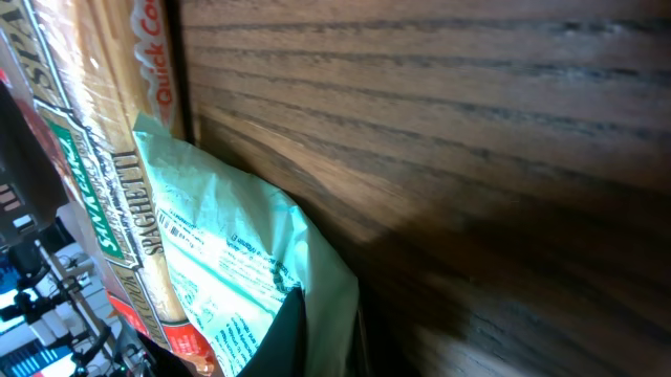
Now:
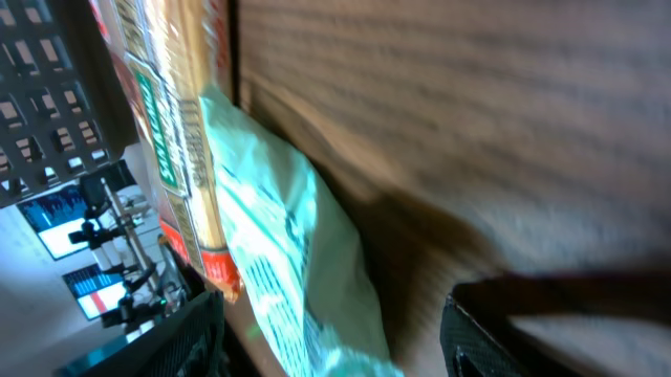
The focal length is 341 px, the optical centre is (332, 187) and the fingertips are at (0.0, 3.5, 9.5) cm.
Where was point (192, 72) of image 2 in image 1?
[125, 114]
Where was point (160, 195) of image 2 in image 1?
[103, 266]
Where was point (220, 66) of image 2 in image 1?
[164, 103]
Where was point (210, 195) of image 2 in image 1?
[164, 259]
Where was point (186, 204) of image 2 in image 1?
[137, 276]
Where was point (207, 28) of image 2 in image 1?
[140, 58]
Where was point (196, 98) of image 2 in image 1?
[133, 143]
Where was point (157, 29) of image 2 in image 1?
[71, 66]
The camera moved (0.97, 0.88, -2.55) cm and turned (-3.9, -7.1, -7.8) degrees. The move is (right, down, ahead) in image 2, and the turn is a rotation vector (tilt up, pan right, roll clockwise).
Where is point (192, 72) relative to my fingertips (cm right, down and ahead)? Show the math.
In image 1: (125, 114)
Lens distortion: small
Without the rotation = (125, 114) rotated by (3.9, 7.1, 7.8) degrees = (188, 71)
Parallax in x = 188 - 192 = -4 px, too small to triangulate
Depth by eye ~ 13.0 cm
Right of the camera = (x - centre x) * depth / focal length = (192 - 332) * 13.0 / 341 = -5.3 cm
Down from the camera = (y - centre y) * depth / focal length = (72 - 187) * 13.0 / 341 = -4.4 cm
From the fingertips = (right, down, depth) - fingertips = (-5.3, -4.4, 13.0) - (0.0, 3.5, 9.5) = (-5.3, -7.9, 3.5) cm
Between the fingers? no
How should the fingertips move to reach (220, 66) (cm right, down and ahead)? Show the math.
In image 1: (164, 103)
Lens distortion: small
Without the rotation = (164, 103) rotated by (3.9, 7.1, 7.8) degrees = (225, 64)
Parallax in x = 225 - 220 = 5 px, too small to triangulate
Depth by eye ~ 13.4 cm
Right of the camera = (x - centre x) * depth / focal length = (220 - 332) * 13.4 / 341 = -4.4 cm
Down from the camera = (y - centre y) * depth / focal length = (66 - 187) * 13.4 / 341 = -4.8 cm
From the fingertips = (right, down, depth) - fingertips = (-4.4, -4.8, 13.4) - (0.0, 3.5, 9.5) = (-4.4, -8.3, 3.9) cm
Between the fingers? no
